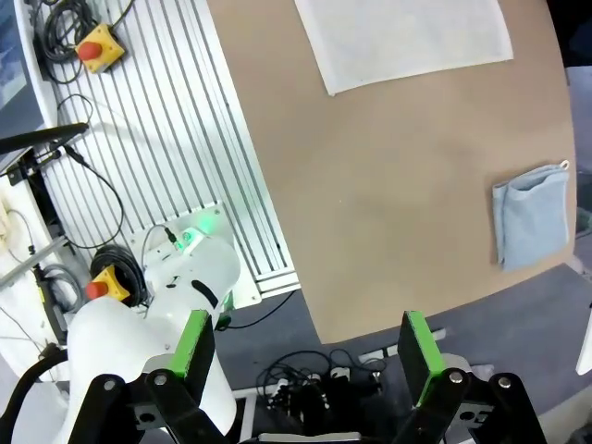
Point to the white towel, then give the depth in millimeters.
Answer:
(412,37), 431 millimeters

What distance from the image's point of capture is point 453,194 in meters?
0.521

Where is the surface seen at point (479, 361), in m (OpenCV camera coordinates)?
(1.157, 0.838, 1.809)

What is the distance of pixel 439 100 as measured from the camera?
0.467 metres

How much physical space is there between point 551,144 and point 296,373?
5.552 feet

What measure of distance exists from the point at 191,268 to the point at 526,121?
2.145 feet

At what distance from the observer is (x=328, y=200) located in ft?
1.723

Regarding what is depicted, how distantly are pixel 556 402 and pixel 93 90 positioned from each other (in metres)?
3.726

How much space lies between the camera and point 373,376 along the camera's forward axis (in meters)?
1.778

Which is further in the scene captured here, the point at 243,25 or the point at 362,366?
the point at 362,366

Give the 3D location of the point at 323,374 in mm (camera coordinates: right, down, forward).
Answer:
(144, 826, 1799)

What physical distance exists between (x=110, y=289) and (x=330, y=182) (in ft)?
1.774

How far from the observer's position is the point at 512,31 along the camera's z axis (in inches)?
16.38

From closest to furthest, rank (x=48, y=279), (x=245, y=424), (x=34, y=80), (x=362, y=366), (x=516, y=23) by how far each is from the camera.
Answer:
1. (x=516, y=23)
2. (x=34, y=80)
3. (x=48, y=279)
4. (x=245, y=424)
5. (x=362, y=366)

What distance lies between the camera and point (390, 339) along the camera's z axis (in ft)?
5.615

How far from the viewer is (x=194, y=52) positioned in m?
0.560

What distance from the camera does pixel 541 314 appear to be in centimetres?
169.9

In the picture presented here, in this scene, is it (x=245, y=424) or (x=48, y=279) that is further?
(x=245, y=424)

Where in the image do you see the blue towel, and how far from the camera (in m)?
(532, 228), 0.512 m
